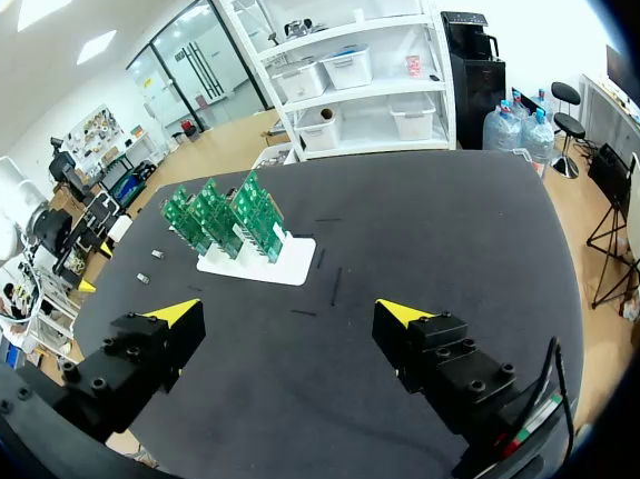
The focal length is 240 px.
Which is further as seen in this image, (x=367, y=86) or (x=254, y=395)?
(x=367, y=86)

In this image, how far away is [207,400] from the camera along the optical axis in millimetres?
240

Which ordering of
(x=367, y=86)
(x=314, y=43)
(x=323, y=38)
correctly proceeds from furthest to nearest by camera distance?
(x=314, y=43), (x=367, y=86), (x=323, y=38)

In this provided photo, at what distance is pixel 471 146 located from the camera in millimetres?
1329

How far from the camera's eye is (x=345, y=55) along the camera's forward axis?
1048mm

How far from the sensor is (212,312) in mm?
335

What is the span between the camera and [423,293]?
26.4 cm

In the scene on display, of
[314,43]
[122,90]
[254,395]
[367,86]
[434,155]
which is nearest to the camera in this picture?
[254,395]

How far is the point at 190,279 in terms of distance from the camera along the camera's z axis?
1.297 ft

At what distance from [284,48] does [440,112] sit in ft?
3.953

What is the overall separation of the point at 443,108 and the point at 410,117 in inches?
13.54

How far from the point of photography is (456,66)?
0.982 m

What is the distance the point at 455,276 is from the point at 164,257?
575mm

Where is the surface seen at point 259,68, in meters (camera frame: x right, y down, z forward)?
(-0.359, -1.093, 1.170)

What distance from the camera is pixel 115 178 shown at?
2.753m

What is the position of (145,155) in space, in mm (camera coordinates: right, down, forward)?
(-3333, -1584, 3371)

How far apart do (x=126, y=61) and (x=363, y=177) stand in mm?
5271

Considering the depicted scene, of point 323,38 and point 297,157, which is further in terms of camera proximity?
point 297,157

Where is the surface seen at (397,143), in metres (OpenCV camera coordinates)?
(0.528, -0.617, 1.400)

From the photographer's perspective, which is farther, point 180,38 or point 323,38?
point 180,38

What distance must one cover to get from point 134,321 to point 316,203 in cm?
37.6

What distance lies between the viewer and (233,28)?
6.951ft

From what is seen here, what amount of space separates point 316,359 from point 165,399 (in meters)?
0.261
